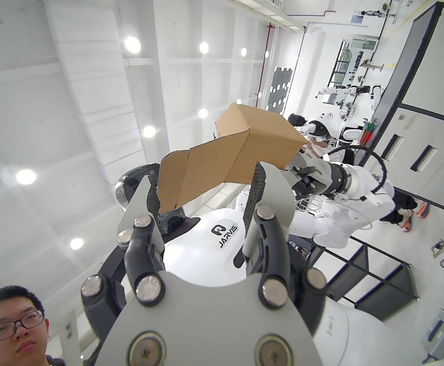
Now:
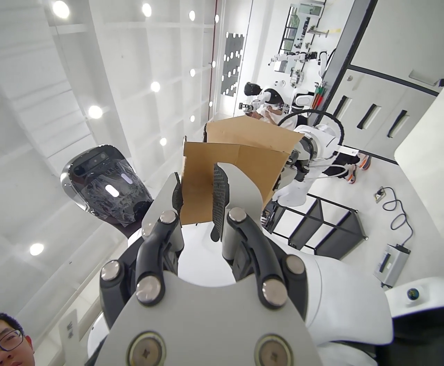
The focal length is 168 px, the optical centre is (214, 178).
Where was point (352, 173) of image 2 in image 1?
[408, 219]
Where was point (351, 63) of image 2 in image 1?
[403, 101]
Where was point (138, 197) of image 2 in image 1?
[172, 212]
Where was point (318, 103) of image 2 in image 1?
[366, 140]
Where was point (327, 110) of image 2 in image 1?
[375, 148]
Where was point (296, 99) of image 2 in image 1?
[344, 133]
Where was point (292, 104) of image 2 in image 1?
[340, 137]
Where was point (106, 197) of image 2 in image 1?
hidden
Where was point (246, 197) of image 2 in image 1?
moved
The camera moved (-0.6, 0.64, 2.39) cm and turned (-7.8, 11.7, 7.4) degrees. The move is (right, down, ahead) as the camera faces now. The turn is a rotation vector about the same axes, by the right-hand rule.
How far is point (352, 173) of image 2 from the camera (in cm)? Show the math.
Match in image 1: (408, 219)
Lens distortion: too large to triangulate
Depth by eye ≈ 211.8 cm
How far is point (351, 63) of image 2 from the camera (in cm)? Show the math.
Match in image 1: (403, 101)
Lens distortion: too large to triangulate
Depth by eye ≈ 66.6 cm
